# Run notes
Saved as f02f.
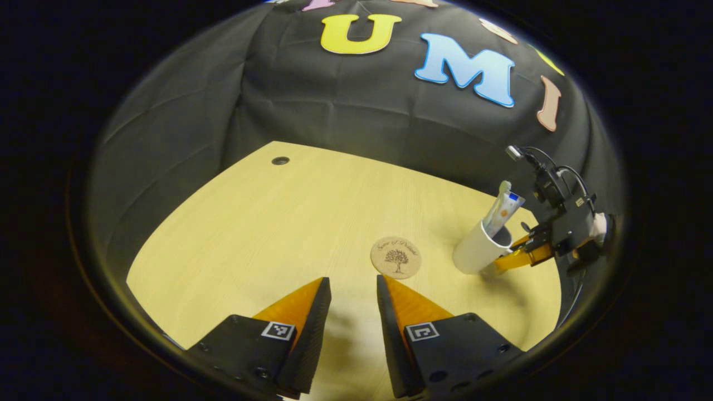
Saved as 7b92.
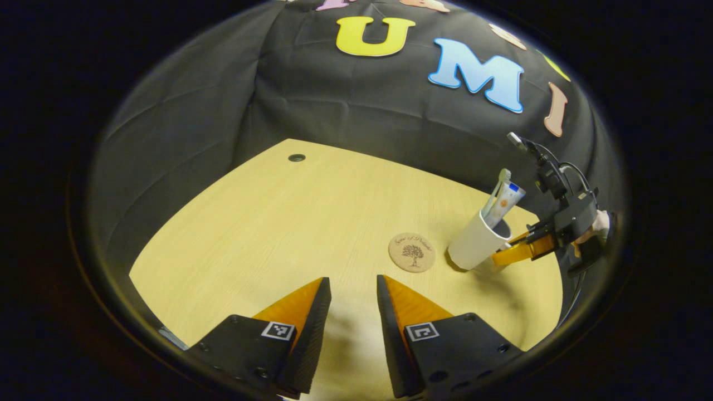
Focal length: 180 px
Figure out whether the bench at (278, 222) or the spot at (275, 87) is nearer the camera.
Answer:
The bench at (278, 222) is nearer the lens.
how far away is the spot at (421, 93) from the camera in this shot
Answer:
Around 561 millimeters.
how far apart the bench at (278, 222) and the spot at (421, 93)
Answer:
It comes to 729 millimeters.
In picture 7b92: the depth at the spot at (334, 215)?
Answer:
Around 382 millimeters.
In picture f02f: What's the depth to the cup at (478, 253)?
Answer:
Looks like 261 millimeters.
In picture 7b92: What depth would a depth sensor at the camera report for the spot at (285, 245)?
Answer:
The camera is 299 millimeters from the spot at (285, 245).
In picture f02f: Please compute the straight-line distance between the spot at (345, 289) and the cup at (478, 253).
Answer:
The distance is about 249 millimeters.
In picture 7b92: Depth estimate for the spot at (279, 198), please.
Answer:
397 millimeters.
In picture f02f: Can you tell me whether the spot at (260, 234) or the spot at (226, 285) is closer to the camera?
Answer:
That would be the spot at (226, 285).
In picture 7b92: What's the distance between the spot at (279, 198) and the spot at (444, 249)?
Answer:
About 398 millimeters.
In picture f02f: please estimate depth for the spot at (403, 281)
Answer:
It's about 280 millimeters away.
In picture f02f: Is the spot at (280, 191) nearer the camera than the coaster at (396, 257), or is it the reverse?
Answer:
The coaster at (396, 257), I think.
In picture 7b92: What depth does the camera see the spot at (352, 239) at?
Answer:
It's 337 millimeters away.
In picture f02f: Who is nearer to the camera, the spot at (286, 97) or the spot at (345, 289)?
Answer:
Should be the spot at (345, 289).
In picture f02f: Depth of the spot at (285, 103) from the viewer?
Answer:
Looks like 681 millimeters.
